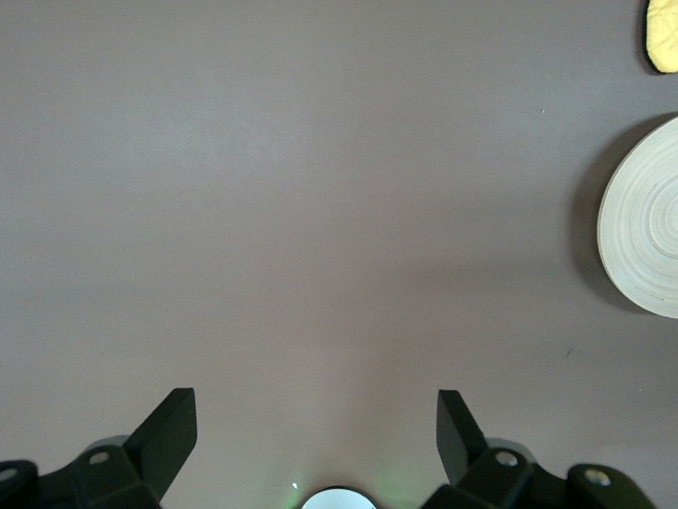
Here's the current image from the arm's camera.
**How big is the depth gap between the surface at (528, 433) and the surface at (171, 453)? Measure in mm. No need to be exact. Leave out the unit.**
564

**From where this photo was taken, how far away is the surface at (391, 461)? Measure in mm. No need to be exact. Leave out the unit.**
712

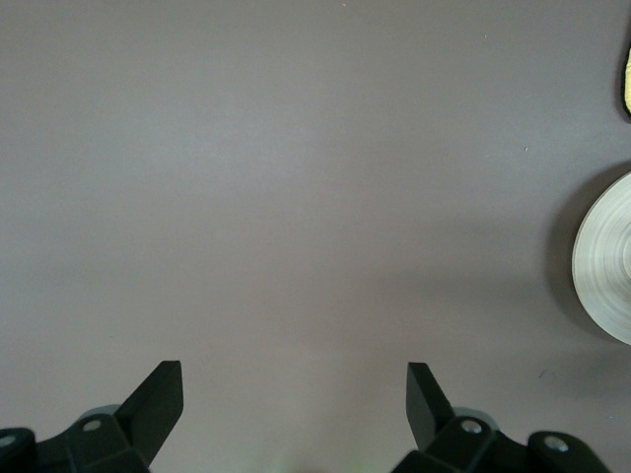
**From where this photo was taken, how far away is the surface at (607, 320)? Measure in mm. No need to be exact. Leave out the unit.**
594

